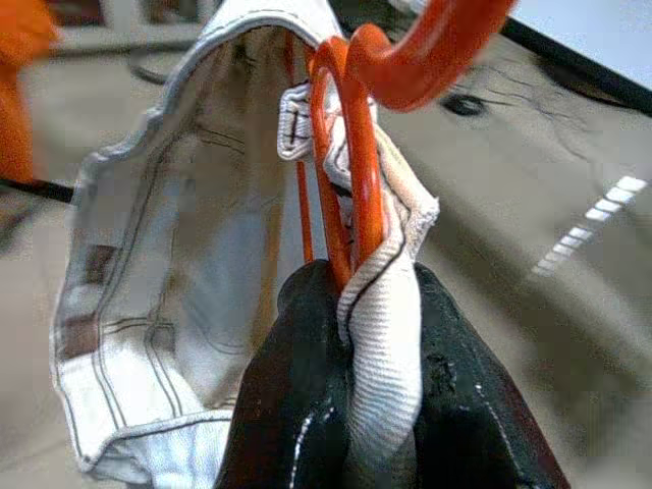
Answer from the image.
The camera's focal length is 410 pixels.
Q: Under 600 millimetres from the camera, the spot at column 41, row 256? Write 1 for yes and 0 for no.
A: 0
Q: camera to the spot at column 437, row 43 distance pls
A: 69 millimetres
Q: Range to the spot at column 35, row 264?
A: 929 millimetres
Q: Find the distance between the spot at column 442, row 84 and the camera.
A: 70 millimetres
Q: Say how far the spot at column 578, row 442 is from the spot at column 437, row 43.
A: 1071 millimetres
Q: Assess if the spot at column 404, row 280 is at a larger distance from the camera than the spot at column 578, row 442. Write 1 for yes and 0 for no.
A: 0
